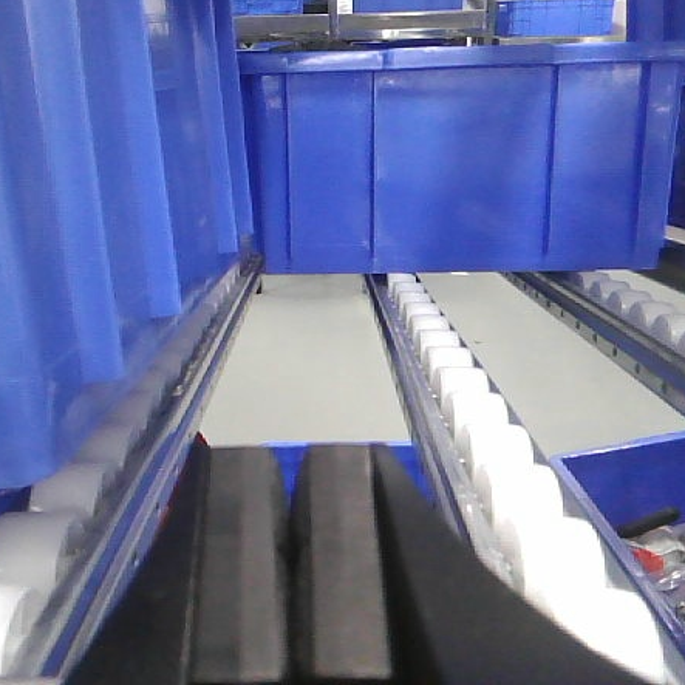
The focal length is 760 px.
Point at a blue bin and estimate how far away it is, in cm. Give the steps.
Pixel: (489, 158)
Edge pixels: (249, 165), (671, 154)
Apparent size = √((671 - 249)² + (165 - 154)²) = 422 px
Actual size ≈ 31.5 cm
Depth = focal length × actual size / apparent size = 760 × 31.5 / 422 = 56.7 cm
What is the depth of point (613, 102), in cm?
56.9
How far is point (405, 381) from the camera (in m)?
0.481
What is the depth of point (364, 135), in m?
0.582
